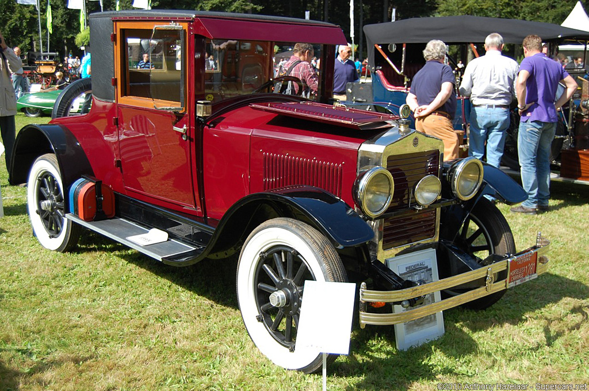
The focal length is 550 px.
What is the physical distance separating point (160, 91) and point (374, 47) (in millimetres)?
6323

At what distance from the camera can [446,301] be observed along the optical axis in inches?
111

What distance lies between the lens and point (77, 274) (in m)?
4.28

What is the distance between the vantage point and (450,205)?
11.5 feet

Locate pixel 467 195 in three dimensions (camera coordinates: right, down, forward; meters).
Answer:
(1.07, 0.00, 3.40)

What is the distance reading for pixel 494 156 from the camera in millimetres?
6258

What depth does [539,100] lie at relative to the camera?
5863mm

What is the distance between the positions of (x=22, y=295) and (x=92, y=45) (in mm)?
1976

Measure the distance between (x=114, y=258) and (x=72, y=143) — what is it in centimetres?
101

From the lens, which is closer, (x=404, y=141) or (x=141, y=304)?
(x=404, y=141)

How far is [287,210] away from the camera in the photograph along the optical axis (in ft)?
10.4

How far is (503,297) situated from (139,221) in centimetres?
281

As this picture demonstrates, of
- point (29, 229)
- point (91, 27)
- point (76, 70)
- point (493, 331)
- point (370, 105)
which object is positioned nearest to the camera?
point (493, 331)

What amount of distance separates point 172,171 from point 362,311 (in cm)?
188

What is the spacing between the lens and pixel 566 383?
9.61 ft

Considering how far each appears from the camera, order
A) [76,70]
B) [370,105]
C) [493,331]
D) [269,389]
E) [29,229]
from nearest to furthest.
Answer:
[269,389]
[493,331]
[29,229]
[370,105]
[76,70]

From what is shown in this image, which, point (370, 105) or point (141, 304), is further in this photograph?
point (370, 105)

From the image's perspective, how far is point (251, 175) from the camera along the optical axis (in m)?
3.50

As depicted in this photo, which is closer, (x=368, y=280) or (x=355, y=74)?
(x=368, y=280)

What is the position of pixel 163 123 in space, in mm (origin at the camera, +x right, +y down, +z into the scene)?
(-917, -506, 3838)

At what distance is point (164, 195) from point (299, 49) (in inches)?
58.7

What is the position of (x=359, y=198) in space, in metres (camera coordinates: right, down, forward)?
(0.34, 0.02, 2.83)

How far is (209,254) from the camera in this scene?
3.47m
